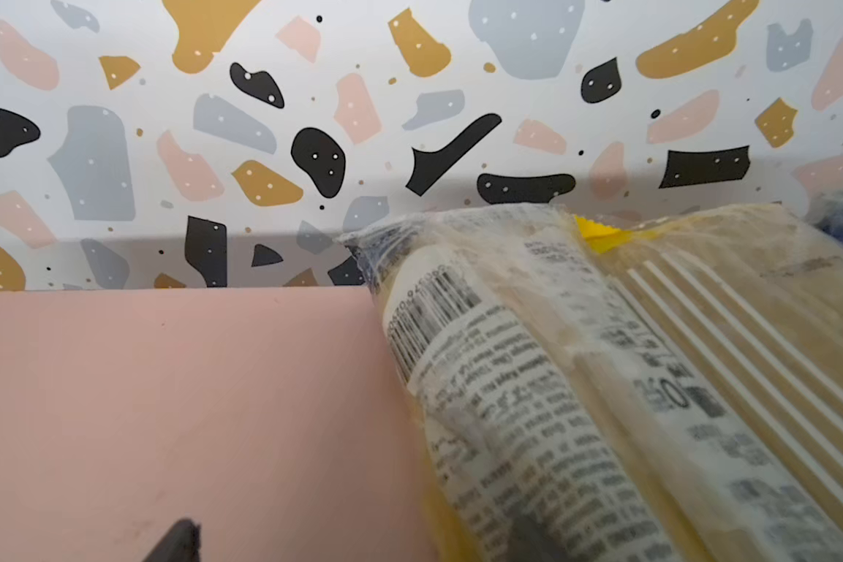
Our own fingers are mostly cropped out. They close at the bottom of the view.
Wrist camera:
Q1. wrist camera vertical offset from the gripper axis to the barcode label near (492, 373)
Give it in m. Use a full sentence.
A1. In the gripper frame, the vertical correction needed to align with the barcode label near (492, 373) is 0.016 m up.

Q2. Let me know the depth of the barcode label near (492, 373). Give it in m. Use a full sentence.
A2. The barcode label near (492, 373) appears at a camera distance of 0.113 m.

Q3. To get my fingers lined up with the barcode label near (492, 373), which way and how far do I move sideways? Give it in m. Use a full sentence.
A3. The left/right gap between the gripper fingers and the barcode label near (492, 373) measures 0.033 m to the right.

